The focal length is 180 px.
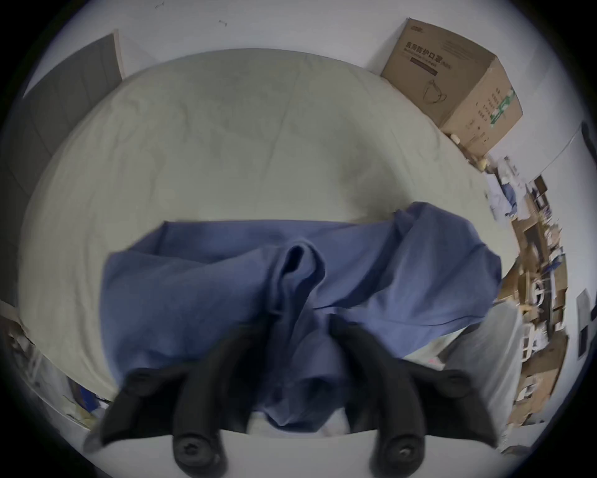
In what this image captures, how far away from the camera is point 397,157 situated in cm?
26.1

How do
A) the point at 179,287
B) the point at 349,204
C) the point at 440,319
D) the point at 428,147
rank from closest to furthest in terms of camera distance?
the point at 179,287 < the point at 440,319 < the point at 349,204 < the point at 428,147

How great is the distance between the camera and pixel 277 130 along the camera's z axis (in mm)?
217

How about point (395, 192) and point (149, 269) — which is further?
point (395, 192)

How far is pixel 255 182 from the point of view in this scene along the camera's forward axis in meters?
0.176

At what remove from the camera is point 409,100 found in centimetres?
54.0

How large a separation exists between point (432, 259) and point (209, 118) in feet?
1.115

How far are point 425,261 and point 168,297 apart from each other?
21.2cm

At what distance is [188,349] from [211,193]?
0.141m

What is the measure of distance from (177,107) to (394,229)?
39.8 cm

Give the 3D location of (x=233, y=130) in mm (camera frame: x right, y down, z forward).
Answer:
(-89, -149, 202)

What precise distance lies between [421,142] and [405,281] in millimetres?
411

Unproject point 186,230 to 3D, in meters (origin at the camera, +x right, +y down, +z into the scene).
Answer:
(-0.098, -0.008, 0.135)

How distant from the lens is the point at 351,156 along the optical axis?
8.89 inches

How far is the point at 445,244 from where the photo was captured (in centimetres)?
13.4

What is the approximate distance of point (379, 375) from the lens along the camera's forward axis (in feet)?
0.161

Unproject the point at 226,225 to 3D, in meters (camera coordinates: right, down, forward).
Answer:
(-0.063, -0.013, 0.146)

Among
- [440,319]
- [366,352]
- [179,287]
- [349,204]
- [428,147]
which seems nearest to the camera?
[366,352]

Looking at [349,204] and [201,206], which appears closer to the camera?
[201,206]

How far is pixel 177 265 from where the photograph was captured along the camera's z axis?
11.0cm

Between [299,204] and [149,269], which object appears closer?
[149,269]

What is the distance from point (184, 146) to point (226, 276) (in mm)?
188

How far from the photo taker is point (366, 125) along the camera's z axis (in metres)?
0.280
